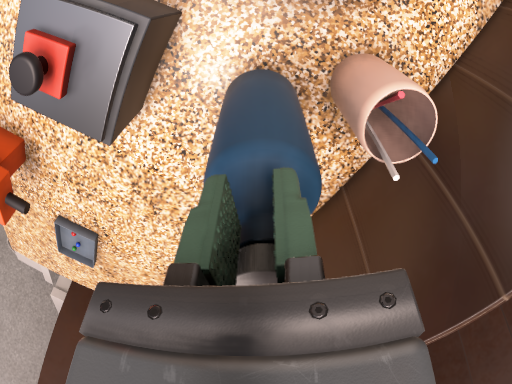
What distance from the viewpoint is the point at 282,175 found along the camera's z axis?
11.2 centimetres

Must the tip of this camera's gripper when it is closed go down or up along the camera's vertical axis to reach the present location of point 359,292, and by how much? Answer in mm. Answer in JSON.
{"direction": "down", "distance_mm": 21}

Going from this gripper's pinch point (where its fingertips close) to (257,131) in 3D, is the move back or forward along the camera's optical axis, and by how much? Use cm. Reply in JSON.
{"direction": "forward", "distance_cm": 3.0}

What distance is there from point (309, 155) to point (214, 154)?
6.1 centimetres

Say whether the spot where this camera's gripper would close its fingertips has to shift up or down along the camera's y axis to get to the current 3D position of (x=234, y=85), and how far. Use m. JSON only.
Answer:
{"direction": "up", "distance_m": 0.110}

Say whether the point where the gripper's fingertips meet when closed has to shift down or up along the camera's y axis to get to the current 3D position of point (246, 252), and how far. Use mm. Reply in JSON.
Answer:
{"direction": "down", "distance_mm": 26}

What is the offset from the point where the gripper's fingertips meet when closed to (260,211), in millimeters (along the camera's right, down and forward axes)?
(3, 6, 16)

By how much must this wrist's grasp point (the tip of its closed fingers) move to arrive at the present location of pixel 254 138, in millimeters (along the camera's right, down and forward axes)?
(-1, -37, 24)

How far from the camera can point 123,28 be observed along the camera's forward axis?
5.82 inches

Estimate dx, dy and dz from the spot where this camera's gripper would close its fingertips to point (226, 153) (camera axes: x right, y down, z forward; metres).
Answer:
(-0.018, -0.028, 0.025)

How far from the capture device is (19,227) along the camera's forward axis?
47.6cm

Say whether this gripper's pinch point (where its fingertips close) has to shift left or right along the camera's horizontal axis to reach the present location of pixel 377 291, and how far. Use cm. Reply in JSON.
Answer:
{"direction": "right", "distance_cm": 3.1}

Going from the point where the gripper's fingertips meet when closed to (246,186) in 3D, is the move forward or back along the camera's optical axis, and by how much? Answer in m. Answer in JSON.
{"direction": "forward", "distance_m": 0.018}

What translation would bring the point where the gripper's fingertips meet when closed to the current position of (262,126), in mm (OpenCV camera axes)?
(4, -47, 34)

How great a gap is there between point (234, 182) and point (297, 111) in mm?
94

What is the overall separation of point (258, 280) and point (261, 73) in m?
0.20

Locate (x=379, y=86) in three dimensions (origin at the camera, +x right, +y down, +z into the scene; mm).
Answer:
(96, -82, 176)

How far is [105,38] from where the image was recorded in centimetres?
15.1

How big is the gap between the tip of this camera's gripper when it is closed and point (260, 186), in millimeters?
19

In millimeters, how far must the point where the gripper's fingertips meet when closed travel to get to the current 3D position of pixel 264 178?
22
